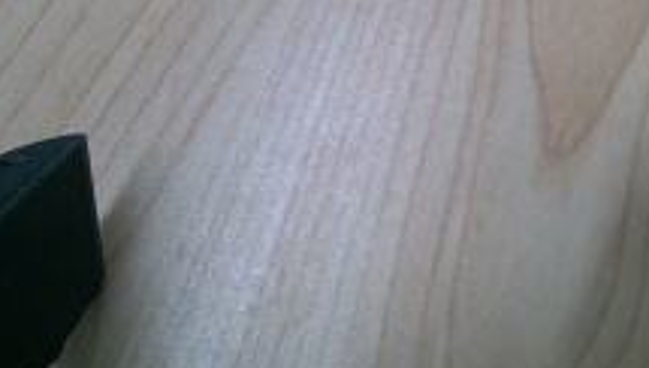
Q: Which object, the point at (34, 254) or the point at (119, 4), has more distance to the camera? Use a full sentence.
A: Of the point at (34, 254) and the point at (119, 4), the one with the larger depth is the point at (119, 4).
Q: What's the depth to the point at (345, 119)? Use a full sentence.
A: Looking through the camera, the point at (345, 119) is about 0.134 m away.
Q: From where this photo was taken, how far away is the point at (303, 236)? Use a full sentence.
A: The distance between the lens and the point at (303, 236) is 0.126 m.
